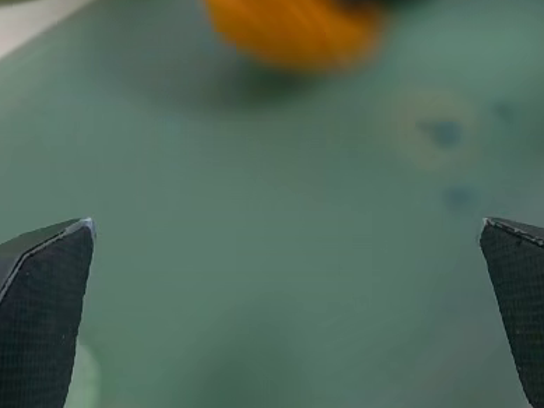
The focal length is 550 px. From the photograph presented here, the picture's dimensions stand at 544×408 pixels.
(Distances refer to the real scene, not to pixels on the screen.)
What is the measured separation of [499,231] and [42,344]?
2.96 inches

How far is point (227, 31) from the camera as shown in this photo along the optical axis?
185mm

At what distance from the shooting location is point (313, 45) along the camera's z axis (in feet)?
0.578

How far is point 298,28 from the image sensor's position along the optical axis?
0.567 feet

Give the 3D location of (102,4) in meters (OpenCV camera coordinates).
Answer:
(-0.075, -0.089, 0.238)

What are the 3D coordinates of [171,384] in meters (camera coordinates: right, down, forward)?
(-0.026, 0.047, 0.142)

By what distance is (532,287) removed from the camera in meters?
0.087

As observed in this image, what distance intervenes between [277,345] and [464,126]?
117 mm

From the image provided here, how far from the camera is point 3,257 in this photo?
74 mm

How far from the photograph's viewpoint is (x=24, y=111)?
0.194m

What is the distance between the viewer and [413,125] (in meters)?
0.210

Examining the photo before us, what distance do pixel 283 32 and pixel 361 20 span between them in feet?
0.082

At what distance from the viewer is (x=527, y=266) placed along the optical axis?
88 millimetres

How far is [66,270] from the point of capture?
86 mm

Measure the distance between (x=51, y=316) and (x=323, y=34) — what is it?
0.127 meters

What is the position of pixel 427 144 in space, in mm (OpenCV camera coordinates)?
(56, -22, 205)
